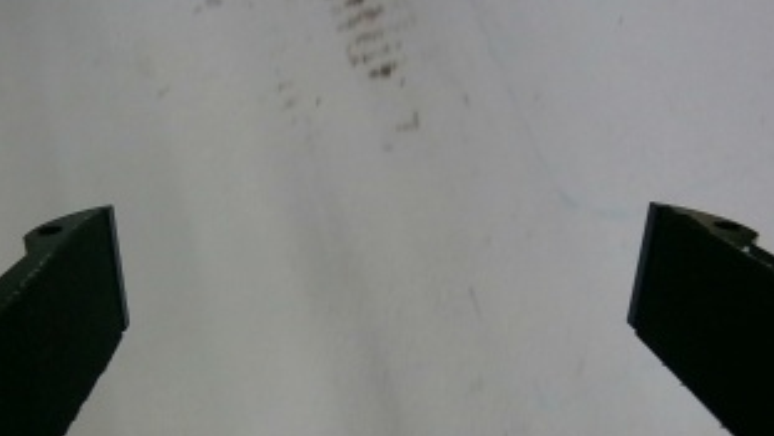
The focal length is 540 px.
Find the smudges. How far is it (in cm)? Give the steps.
Pixel: (369, 36)
Endpoints: (340, 33), (407, 8)
Apparent span = √((407 - 340)² + (33 - 8)²) = 72 px
Real span ≈ 4.1 cm
Depth = focal length × real span / apparent span = 540 × 4.1 / 72 = 30.8 cm
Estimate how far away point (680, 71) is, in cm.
30.0
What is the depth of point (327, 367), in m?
0.262
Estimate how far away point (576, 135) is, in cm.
29.1
